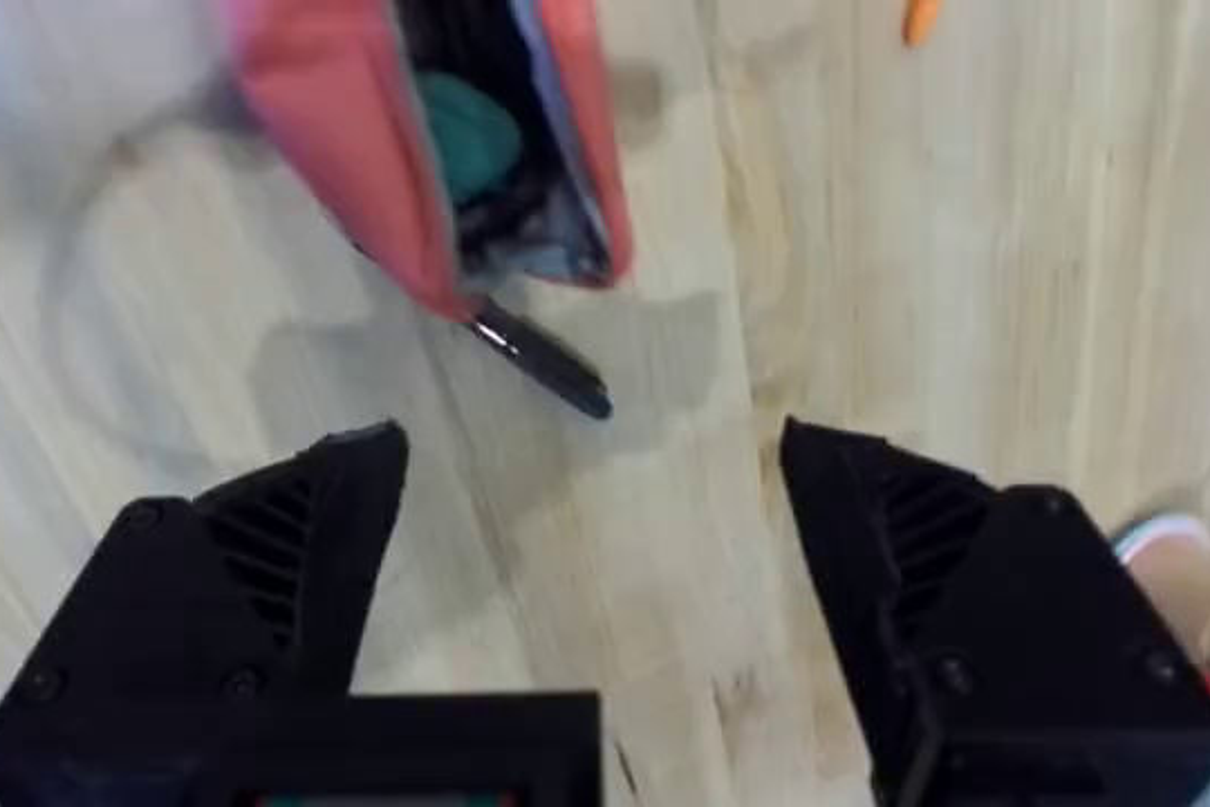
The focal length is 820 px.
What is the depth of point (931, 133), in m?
0.35
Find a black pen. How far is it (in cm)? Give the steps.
Location: (532, 357)
Edge pixels: (481, 312), (612, 406)
Size in pixels = sqrt((612 - 481)^2 + (406 - 312)^2) = 161 px
Real size ≈ 7.1 cm
Distance from the camera = focal length * real size / size in pixels = 820 * 7.1 / 161 = 36.2 cm
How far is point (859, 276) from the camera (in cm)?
37.2
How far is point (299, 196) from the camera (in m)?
0.30
